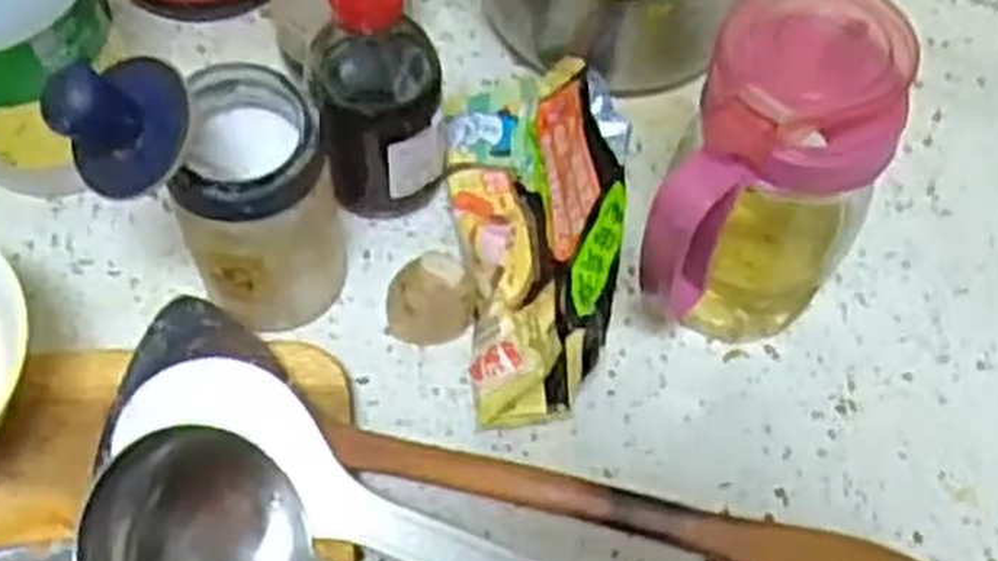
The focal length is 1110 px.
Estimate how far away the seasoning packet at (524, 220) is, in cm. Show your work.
Opposite edges: (521, 78), (561, 415)
True span ≈ 15.7 cm
Apparent span = √((561 − 521)² + (415 − 78)²) = 339 px
Depth = focal length × true span / apparent span = 1110 × 15.7 / 339 = 51.4 cm
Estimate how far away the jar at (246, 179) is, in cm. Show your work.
Opposite edges: (220, 63), (285, 330)
True span ≈ 11.6 cm
Apparent span = √((285 − 220)² + (330 − 63)²) = 275 px
Depth = focal length × true span / apparent span = 1110 × 11.6 / 275 = 46.8 cm
